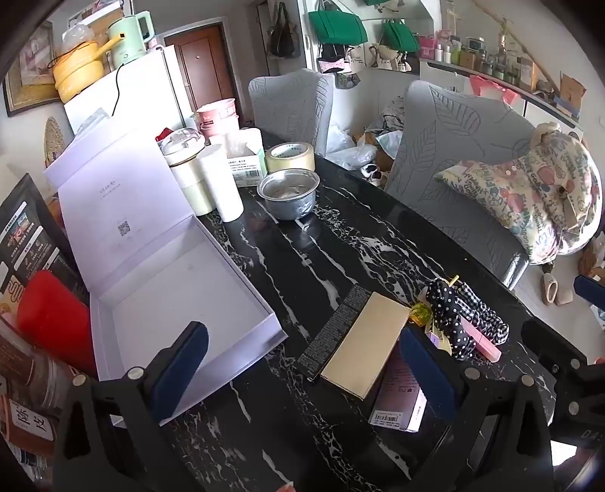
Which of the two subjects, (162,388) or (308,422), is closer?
(162,388)

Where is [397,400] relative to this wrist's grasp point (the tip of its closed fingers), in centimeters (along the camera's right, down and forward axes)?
(8.2, 8.9, 2.8)

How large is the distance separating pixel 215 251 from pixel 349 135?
2116 mm

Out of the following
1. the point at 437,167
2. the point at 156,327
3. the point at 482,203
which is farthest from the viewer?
the point at 437,167

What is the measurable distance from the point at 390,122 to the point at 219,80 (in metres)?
2.83

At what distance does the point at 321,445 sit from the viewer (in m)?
0.16

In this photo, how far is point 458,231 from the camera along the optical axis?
0.41 meters

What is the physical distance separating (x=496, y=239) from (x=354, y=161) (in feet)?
4.98

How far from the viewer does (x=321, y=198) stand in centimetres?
40.6

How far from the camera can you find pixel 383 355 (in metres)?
0.18

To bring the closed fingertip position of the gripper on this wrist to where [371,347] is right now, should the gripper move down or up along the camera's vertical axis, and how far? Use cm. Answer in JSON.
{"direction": "down", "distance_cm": 4.7}

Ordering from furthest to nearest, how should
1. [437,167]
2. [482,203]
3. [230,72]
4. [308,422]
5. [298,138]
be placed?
[230,72] → [298,138] → [437,167] → [482,203] → [308,422]

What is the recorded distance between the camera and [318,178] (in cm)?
34.7

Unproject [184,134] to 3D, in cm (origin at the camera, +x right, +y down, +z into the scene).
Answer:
(-19.8, -20.6, 31.9)

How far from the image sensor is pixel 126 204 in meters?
0.28

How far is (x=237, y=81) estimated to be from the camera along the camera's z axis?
2684 millimetres

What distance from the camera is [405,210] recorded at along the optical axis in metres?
0.36

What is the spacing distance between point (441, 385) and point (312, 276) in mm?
238

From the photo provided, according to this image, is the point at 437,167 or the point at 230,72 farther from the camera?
the point at 230,72

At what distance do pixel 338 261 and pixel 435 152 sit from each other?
364mm

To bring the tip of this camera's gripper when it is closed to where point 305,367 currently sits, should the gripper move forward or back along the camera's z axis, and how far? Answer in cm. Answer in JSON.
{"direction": "forward", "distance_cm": 7.3}

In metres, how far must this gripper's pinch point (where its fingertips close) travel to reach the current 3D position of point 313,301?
0.14

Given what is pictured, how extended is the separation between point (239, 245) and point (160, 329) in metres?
0.17

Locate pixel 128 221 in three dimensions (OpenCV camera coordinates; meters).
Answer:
(-0.267, -0.054, 0.283)

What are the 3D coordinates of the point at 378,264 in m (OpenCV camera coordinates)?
(0.102, 0.011, 0.295)

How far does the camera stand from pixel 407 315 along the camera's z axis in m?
0.20

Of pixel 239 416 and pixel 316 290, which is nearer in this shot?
pixel 239 416
